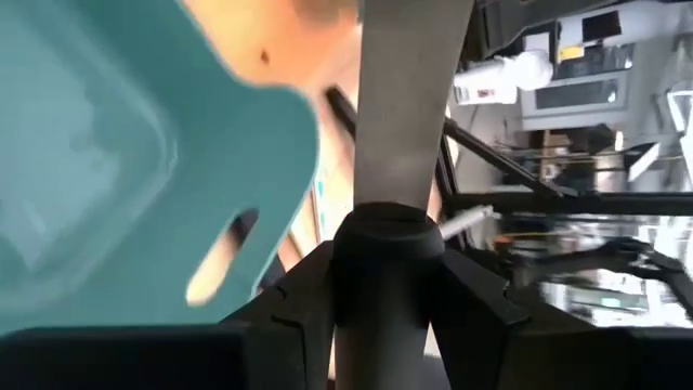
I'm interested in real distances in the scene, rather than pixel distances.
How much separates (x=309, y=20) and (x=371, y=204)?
33.3 centimetres

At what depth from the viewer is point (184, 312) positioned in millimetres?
176

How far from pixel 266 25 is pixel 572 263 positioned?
86.2 centimetres

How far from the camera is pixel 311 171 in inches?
8.08

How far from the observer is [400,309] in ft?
0.283

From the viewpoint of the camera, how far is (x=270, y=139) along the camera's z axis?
8.47 inches

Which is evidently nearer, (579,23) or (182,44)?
(182,44)

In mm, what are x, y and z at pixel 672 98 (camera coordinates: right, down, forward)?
(3932, -1216, 4220)

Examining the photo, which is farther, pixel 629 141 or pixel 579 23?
pixel 629 141

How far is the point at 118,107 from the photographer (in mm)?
221

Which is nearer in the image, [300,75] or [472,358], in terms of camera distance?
[472,358]

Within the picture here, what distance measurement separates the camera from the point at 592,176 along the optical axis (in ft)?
15.680

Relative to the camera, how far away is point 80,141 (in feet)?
0.675

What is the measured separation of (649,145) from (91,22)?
18.472 ft

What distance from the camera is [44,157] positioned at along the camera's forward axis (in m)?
0.192

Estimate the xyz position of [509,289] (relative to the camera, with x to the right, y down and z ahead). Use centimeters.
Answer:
(3.3, 1.9, 7.1)

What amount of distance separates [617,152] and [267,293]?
576.1cm

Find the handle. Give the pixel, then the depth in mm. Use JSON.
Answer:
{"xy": [392, 287], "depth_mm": 83}
